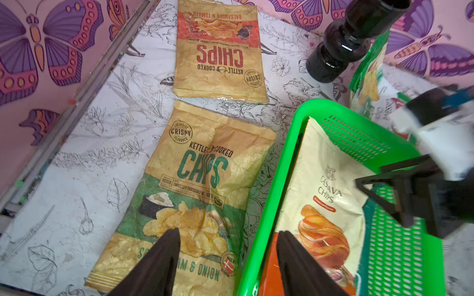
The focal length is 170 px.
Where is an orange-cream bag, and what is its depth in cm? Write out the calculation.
Location: (219, 68)
Endpoints: (176, 48), (261, 53)
Span in pixels = sqrt((261 - 176)^2 + (53 - 48)^2) = 85 px
True span: about 20.3 cm
Distance from the camera = focal length * true span / span in pixels = 170 * 20.3 / 85 = 40.6 cm
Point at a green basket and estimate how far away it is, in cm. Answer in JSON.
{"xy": [400, 266], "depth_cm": 25.8}
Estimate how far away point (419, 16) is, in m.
0.434
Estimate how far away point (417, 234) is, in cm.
25.8
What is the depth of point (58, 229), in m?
0.253
